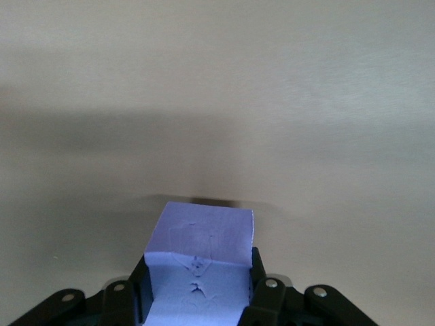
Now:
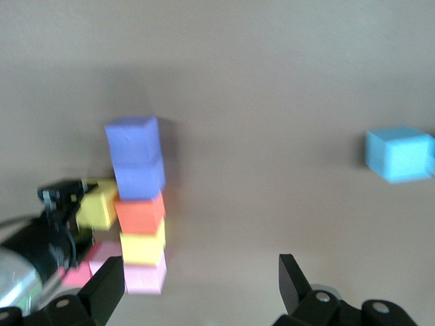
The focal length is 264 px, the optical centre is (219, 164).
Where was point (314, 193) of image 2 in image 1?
out of view
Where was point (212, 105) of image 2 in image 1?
[312, 230]
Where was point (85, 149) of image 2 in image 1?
hidden
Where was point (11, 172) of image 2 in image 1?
out of view
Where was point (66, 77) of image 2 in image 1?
[34, 169]
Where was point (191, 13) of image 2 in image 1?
[289, 61]
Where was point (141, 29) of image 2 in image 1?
[187, 88]
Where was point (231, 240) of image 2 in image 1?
out of view
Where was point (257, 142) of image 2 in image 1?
[392, 300]
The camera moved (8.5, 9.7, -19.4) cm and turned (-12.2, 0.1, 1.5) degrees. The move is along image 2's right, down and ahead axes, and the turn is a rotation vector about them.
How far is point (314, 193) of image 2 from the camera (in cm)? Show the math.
Same point in image 1: out of view, so can't triangulate
Depth by eye ≈ 46.4 cm
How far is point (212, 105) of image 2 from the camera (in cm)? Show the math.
Same point in image 1: (312, 230)
Lens distortion: small
Corrected for the turn = (312, 230) rotated by (12.2, -0.1, -1.5) degrees = (310, 170)
Disparity in x = 310 - 212 = 98 px
Pixels from centre = 310 - 219 = 91 px
Depth = (focal length · move right - pixels from centre · move ahead) / disparity = (264 · 8.5 - 91 · (-19.4)) / 98 = (2244 - (-1765.4)) / 98 = 4009.4 / 98 = 40.9 cm
